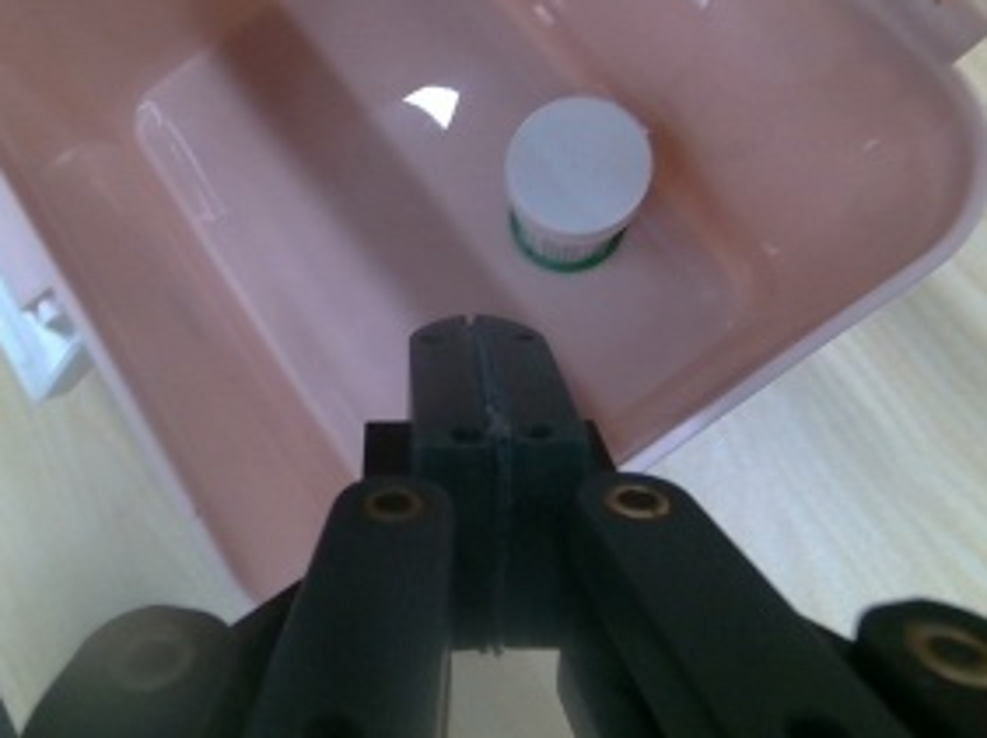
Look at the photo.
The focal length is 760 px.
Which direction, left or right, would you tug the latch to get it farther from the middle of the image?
Left.
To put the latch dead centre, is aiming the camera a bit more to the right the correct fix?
No.
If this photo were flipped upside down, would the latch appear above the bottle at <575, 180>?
Yes.
